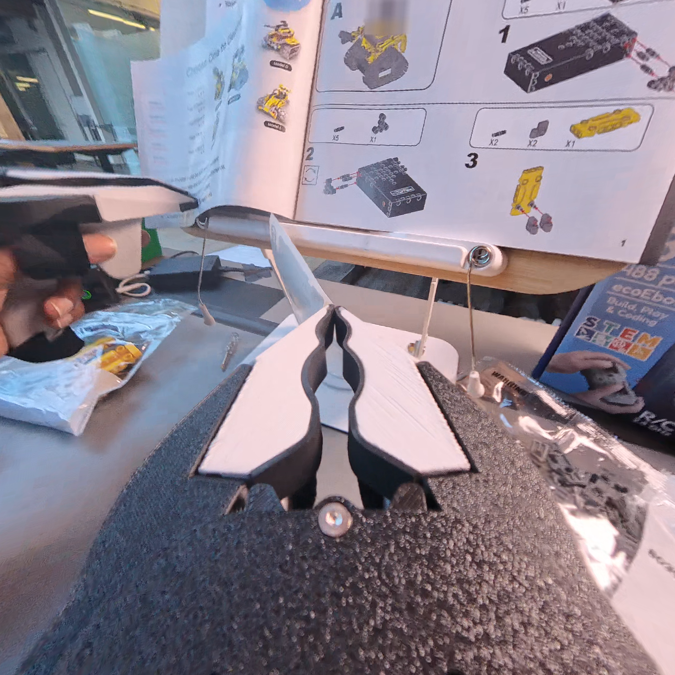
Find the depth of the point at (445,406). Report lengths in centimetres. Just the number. 8.0
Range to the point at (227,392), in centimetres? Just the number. 8.4
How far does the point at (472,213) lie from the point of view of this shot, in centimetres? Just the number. 15.1
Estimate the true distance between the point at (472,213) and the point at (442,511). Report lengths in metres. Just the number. 0.147
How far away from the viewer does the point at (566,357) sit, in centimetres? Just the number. 26.6
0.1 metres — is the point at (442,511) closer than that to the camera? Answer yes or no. Yes.
